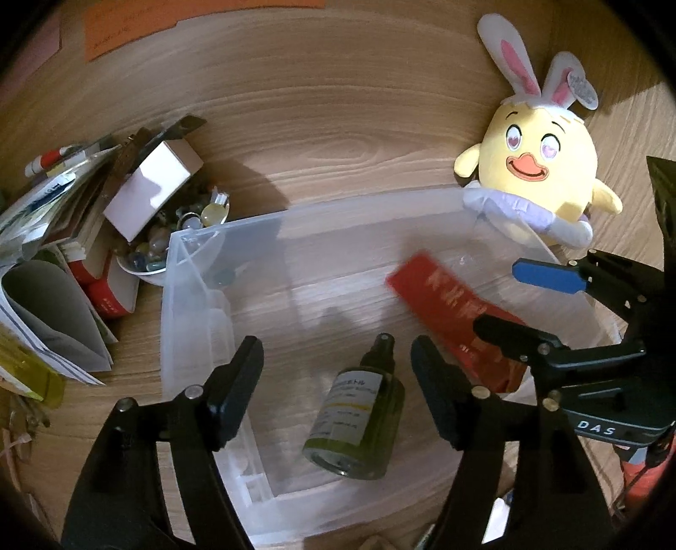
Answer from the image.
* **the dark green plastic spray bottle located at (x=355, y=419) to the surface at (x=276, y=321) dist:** 10 cm.
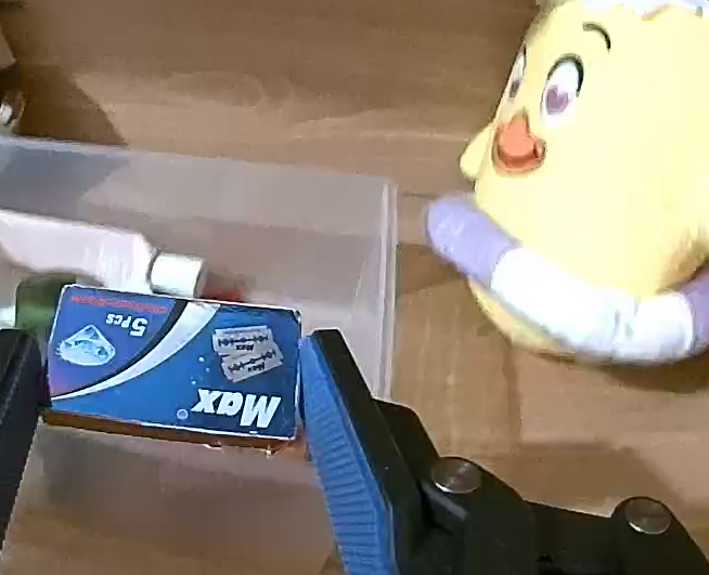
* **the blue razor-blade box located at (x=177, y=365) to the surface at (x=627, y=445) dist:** 25 cm.
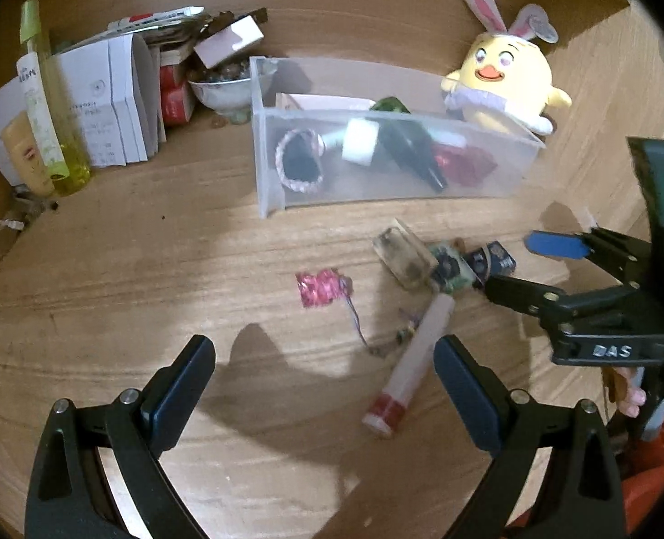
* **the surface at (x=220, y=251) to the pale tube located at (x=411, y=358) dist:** 13 cm.
